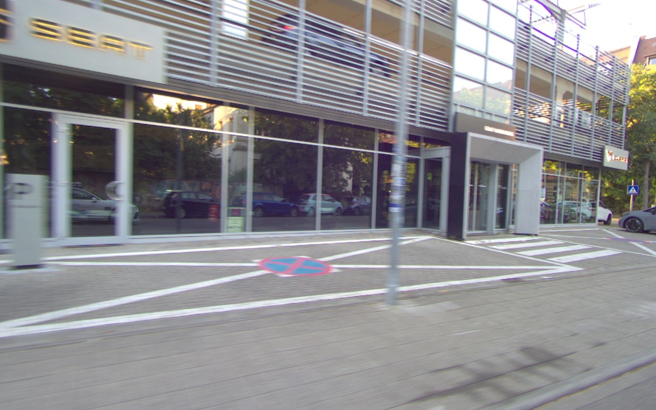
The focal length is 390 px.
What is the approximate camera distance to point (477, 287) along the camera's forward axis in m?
6.45

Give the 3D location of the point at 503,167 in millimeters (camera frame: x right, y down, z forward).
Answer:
(6475, -1312, 14595)

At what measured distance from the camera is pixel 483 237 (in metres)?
12.2

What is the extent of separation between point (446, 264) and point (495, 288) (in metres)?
1.60

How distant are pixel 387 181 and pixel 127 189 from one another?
18.5 ft

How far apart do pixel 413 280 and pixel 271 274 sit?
7.85 ft

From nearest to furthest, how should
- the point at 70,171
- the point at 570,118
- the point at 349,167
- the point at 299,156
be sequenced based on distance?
the point at 70,171
the point at 570,118
the point at 299,156
the point at 349,167

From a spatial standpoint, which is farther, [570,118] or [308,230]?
[570,118]

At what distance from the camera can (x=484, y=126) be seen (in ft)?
44.3

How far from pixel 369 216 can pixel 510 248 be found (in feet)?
13.1

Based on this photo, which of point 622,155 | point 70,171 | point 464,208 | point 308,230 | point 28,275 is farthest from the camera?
point 622,155

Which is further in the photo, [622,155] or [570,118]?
[622,155]

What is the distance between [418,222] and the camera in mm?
13460

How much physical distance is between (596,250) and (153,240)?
11661 millimetres

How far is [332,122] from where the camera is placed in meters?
12.1

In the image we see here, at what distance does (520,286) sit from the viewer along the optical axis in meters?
6.66

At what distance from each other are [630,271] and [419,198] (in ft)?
20.1

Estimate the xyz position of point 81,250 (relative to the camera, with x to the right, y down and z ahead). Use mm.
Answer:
(-4465, 792, 7054)

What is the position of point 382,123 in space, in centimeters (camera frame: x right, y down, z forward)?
(169, -243, 1222)

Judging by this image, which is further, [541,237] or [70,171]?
[541,237]

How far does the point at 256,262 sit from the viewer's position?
23.6ft

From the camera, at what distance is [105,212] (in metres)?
8.59

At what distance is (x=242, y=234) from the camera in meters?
9.65
